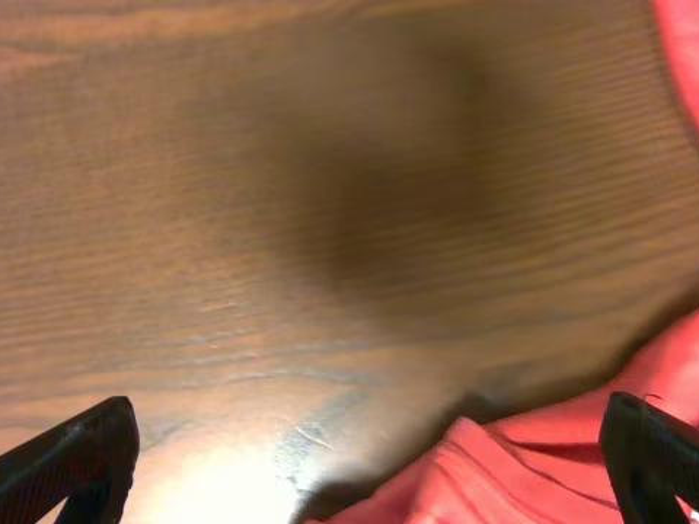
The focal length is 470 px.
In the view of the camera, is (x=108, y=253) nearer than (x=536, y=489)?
No

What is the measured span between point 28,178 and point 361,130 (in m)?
0.158

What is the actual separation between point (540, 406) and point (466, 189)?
0.104 metres

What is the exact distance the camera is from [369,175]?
22.3 centimetres

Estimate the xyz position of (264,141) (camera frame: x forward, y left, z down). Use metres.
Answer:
(0.226, 0.040, -0.057)

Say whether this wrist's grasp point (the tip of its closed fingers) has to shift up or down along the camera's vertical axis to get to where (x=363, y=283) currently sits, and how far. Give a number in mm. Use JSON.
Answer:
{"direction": "up", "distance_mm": 25}

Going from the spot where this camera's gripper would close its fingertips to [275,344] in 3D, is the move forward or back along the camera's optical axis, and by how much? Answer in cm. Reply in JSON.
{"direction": "forward", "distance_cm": 11.8}

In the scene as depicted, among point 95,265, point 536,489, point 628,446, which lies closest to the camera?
point 628,446

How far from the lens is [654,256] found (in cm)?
21.7

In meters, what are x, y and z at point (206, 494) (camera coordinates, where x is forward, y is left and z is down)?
(0.205, 0.062, 0.100)

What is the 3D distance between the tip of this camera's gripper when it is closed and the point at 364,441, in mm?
121

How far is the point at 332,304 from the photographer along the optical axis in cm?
21.5

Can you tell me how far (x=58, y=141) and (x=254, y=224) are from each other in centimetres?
10.2

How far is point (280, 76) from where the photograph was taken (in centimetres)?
23.0

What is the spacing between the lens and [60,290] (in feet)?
0.712

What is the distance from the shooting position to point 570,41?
0.232 metres

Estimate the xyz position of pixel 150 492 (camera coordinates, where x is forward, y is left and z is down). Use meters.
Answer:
(0.205, 0.085, 0.099)

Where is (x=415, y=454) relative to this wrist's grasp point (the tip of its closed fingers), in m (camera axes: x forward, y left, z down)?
(0.111, -0.026, 0.050)

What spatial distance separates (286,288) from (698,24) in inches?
9.65

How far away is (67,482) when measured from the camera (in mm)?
76

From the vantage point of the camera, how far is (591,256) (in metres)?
0.217

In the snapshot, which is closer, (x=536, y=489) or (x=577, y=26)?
(x=536, y=489)

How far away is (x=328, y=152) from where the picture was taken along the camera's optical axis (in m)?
0.225

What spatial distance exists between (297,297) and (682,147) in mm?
200

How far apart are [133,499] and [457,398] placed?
0.484 ft

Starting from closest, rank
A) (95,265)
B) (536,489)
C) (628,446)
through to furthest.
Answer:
(628,446)
(536,489)
(95,265)
